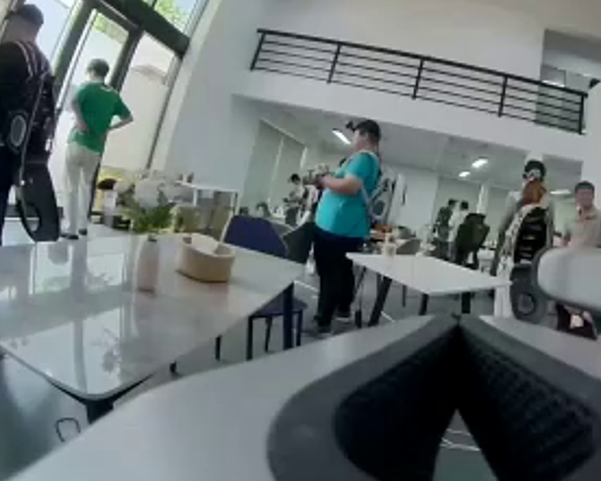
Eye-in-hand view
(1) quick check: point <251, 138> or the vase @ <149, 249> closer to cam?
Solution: The vase @ <149, 249>
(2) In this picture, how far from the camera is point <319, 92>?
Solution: Approximately 528 cm
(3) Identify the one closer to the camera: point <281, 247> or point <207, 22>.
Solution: Point <281, 247>
